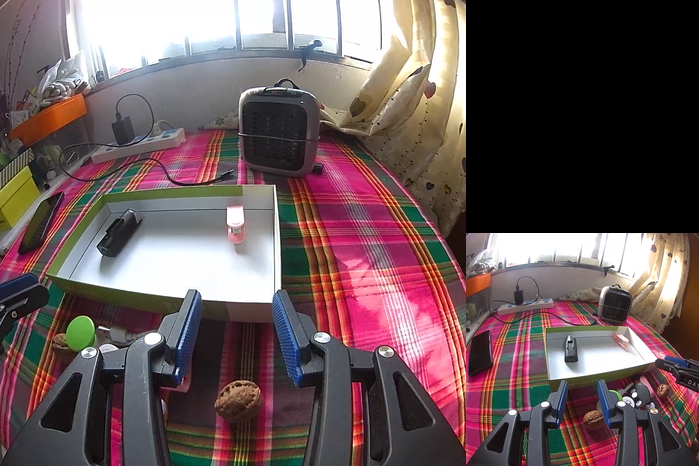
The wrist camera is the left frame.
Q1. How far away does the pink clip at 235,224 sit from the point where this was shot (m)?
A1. 0.213

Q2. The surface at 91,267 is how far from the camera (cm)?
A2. 22.0

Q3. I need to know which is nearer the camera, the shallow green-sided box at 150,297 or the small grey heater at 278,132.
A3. shallow green-sided box

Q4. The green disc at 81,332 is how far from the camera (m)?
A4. 0.134

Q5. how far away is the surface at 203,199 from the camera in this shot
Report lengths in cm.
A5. 26.4

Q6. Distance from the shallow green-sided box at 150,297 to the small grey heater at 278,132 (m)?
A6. 0.256

